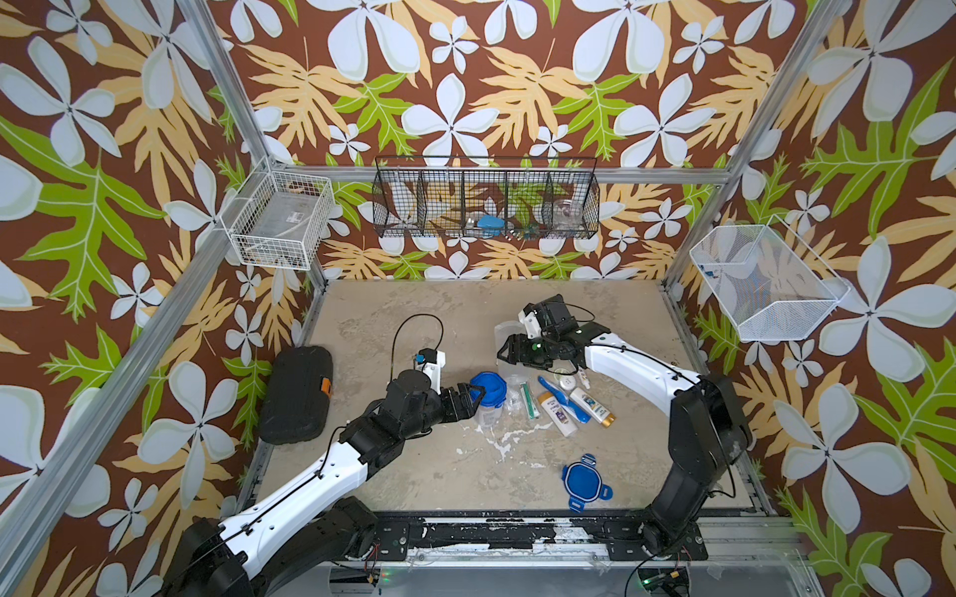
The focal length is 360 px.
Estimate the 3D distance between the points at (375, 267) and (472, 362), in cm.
49.3
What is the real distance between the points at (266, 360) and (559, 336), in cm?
76.3
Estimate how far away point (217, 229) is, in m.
0.75
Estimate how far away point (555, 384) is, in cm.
97.8
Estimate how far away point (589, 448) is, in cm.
88.5
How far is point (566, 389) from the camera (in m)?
0.97
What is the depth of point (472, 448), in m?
0.88
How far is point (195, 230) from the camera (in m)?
0.71
